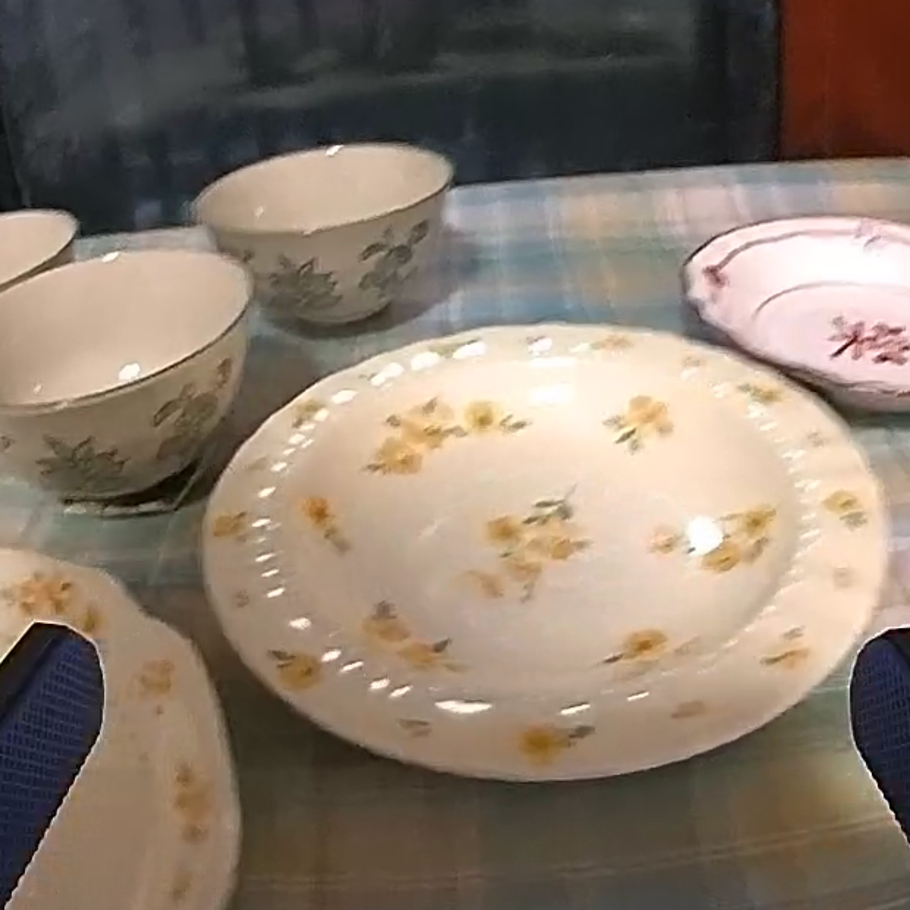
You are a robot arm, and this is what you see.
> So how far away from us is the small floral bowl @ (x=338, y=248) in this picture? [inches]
14.8
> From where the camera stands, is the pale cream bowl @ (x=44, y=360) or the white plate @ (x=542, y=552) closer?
white plate
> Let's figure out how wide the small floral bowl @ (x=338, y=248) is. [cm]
10.1
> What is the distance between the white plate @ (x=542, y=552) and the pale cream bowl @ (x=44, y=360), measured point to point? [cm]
21.1
